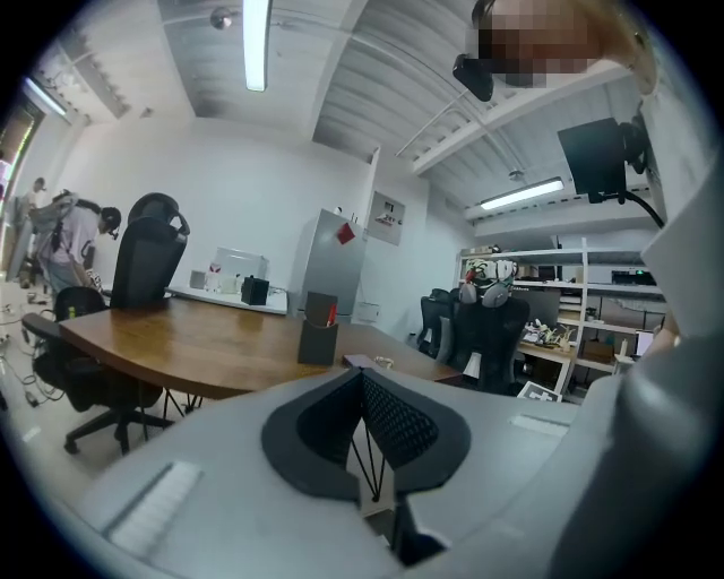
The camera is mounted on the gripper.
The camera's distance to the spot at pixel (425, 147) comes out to 1.92 metres.
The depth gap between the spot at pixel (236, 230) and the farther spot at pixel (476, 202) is 1.28 metres.
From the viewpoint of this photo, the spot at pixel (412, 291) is 2.38 metres away.
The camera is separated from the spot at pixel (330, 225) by 1.38 metres.
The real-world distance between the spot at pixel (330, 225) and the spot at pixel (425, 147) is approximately 1.93 metres.
